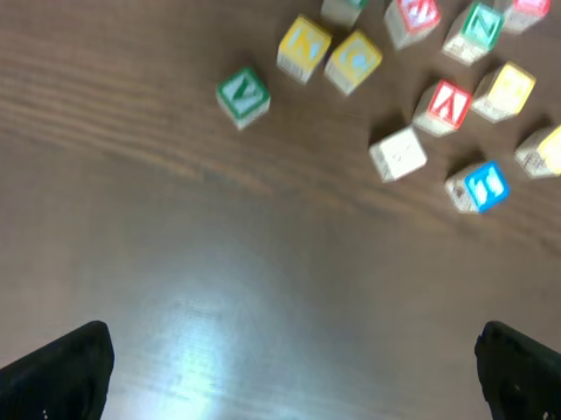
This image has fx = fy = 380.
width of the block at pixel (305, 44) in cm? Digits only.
3.2
